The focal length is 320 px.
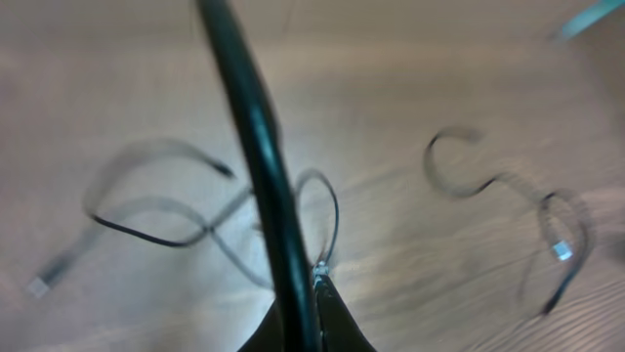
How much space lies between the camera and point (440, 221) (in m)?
0.530

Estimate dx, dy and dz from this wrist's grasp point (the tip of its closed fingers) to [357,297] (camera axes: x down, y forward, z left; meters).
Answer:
(0.139, 0.356, -0.064)

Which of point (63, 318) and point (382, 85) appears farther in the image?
point (382, 85)

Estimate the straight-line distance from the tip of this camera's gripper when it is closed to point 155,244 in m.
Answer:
0.365

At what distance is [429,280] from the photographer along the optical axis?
1.611 feet

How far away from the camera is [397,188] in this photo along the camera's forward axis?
0.526 m

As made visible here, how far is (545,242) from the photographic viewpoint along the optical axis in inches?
22.86

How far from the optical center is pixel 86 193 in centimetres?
39.4

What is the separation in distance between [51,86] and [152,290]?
1.002ft

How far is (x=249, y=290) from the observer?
41.3cm

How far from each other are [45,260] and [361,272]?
39.5 centimetres

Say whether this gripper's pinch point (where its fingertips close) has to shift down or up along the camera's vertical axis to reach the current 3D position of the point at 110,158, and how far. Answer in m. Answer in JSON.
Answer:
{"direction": "up", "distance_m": 0.057}

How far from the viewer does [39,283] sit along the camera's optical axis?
1.157 ft

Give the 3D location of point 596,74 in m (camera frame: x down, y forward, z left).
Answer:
(-0.246, 0.760, -0.684)

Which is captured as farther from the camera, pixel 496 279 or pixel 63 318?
pixel 496 279

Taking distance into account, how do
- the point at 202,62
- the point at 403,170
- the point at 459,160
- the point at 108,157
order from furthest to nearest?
the point at 459,160 → the point at 403,170 → the point at 202,62 → the point at 108,157

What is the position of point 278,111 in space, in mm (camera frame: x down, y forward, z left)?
(-103, 508, 55)

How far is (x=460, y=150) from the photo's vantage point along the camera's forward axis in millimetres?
592

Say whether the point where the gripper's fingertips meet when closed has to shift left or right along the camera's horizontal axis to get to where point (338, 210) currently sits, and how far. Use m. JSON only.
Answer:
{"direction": "right", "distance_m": 0.039}

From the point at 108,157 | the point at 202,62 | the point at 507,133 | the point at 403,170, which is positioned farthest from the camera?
the point at 507,133

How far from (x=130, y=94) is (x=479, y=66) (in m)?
0.673

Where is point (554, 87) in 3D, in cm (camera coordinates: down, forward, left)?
(-20.9, 73.5, -56.4)

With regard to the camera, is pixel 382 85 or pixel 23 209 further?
pixel 382 85

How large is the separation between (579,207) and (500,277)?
0.268 metres

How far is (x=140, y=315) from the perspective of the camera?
37.0 centimetres

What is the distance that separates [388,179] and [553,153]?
0.411 metres

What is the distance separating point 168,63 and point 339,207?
34.1 centimetres
